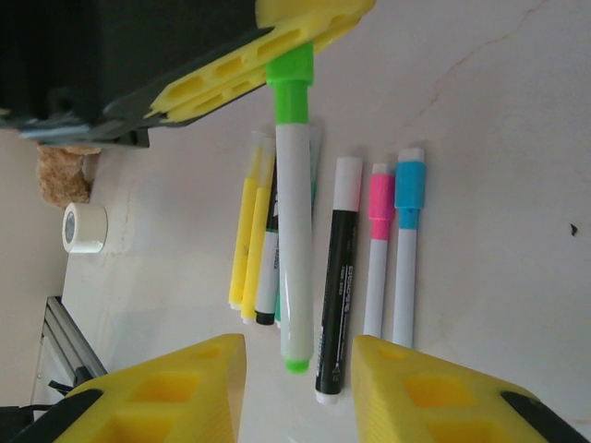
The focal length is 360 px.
<question>In a 1x2 grid whose cells are indexed by increasing x, which cell contains the blue cap located at [408, 185], column 0 or column 1?</question>
<answer>column 1</answer>
<question>Counting pixel columns from the left edge, does the blue cap located at [408, 185] come after the middle column?</question>
<answer>yes</answer>
